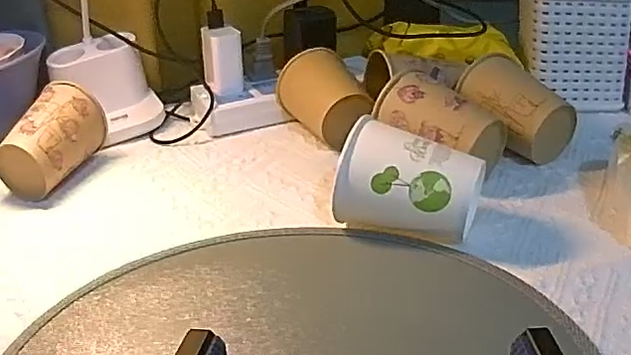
Given a maximum jaw aperture of 3 centimetres, is the white cup at pixel (400, 181) too wide to be grasped between the jaws? True or false? Answer: True.
Taking the white cup at pixel (400, 181) as the reference point, is the brown paper cup at pixel (538, 118) to the right or to the left in the picture? Answer: right
On screen, must the white cup at pixel (400, 181) move down or up to reach the brown paper cup at pixel (538, 118)? Answer: up
